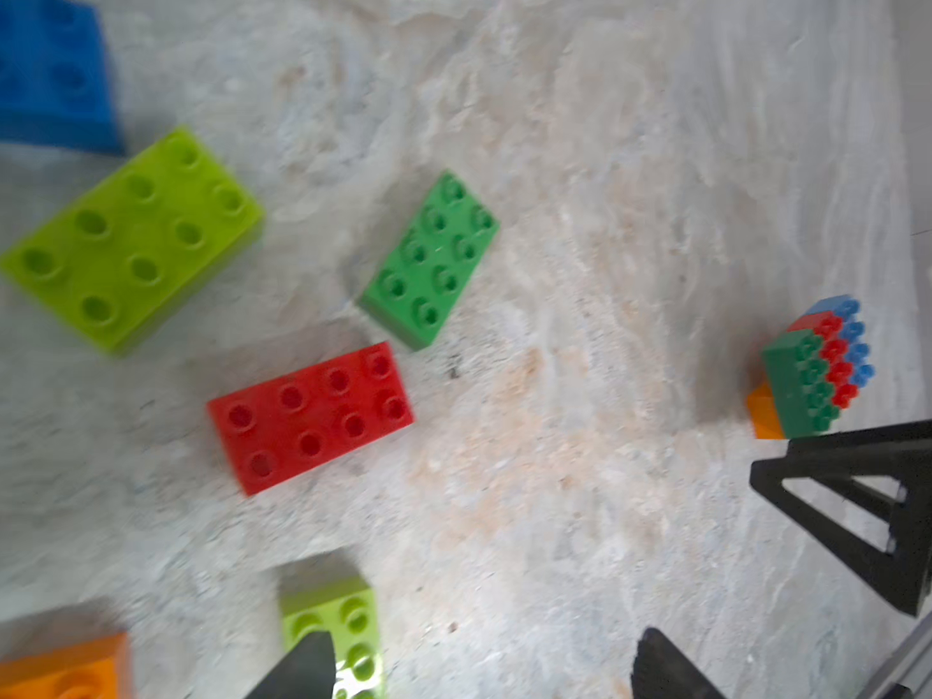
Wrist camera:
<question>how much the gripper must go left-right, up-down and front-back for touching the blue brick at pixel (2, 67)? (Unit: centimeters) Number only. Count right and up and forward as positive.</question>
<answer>-12.4, 11.0, 7.2</answer>
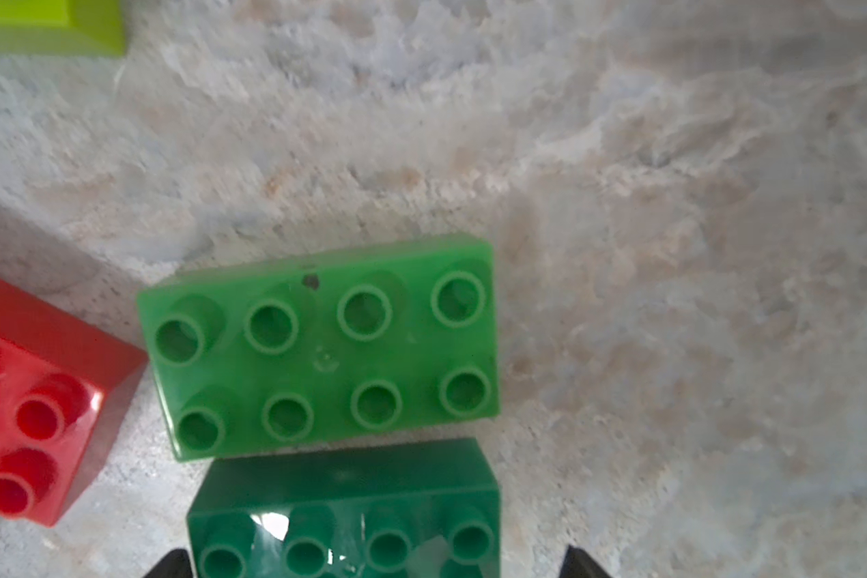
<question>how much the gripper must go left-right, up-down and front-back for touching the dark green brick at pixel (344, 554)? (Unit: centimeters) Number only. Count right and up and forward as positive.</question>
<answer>-0.6, 0.3, 0.0</answer>
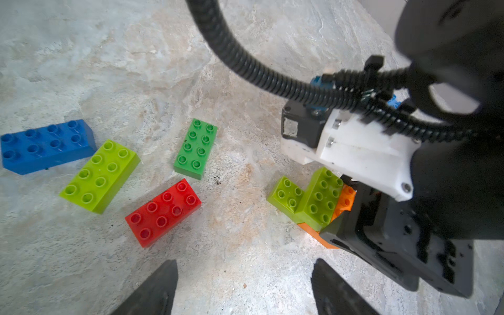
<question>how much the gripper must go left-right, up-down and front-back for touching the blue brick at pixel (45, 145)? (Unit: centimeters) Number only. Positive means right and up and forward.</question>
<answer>-18.7, 2.9, 9.3</answer>
